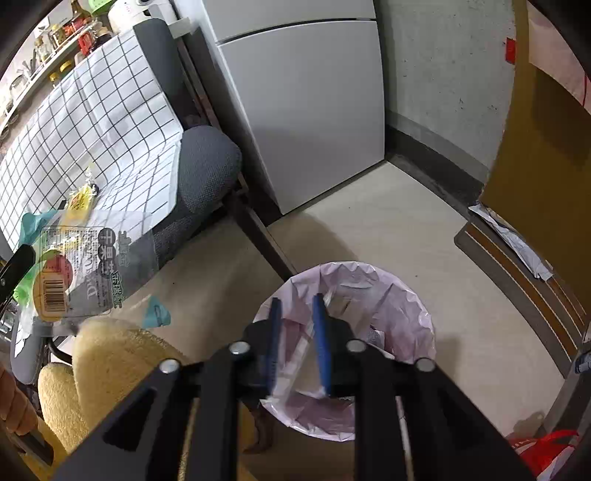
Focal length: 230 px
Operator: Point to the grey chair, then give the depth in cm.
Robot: (207, 162), 25.0cm
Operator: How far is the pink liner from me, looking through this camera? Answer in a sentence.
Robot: The pink liner sits about 33.9cm away.
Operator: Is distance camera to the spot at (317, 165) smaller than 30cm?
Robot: nope
